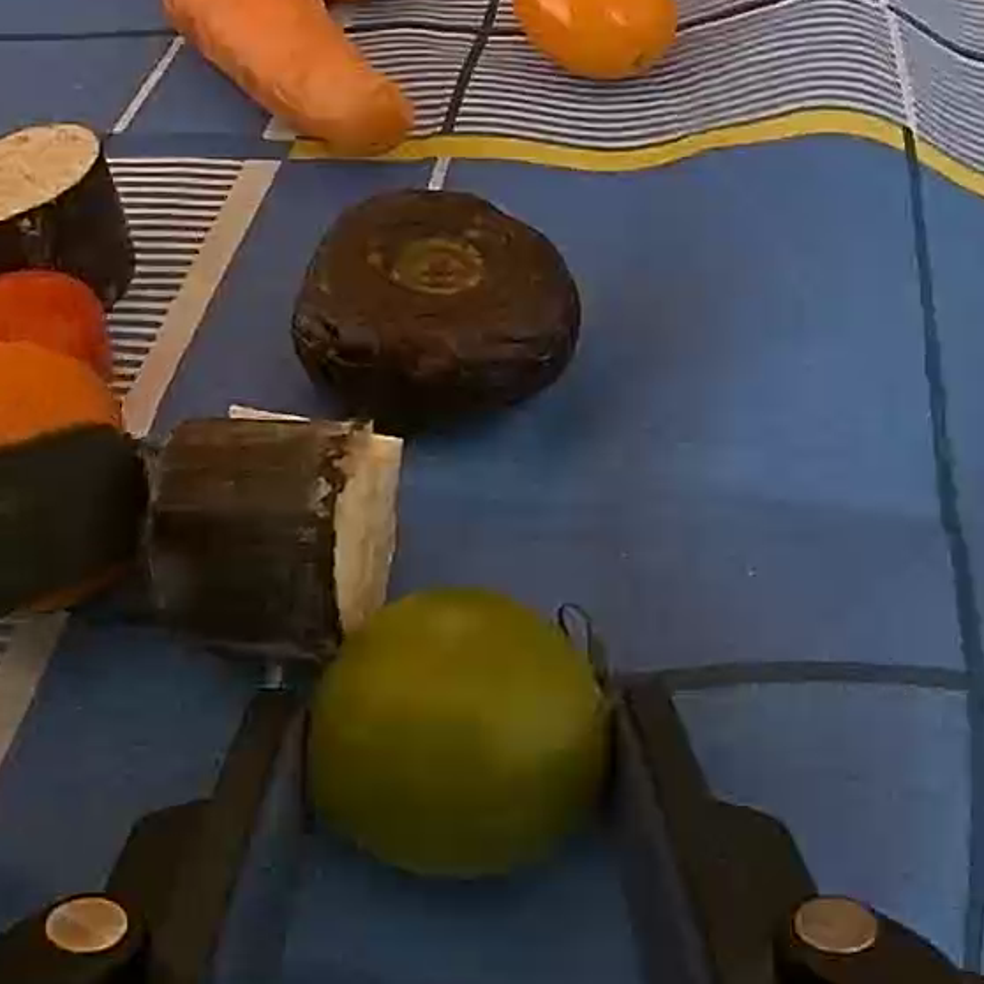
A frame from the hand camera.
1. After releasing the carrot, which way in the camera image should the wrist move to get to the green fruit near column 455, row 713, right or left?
right
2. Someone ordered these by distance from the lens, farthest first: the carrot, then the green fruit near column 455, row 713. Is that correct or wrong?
correct
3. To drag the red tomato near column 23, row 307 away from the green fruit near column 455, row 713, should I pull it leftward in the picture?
yes
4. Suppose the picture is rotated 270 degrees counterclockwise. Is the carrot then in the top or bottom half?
top
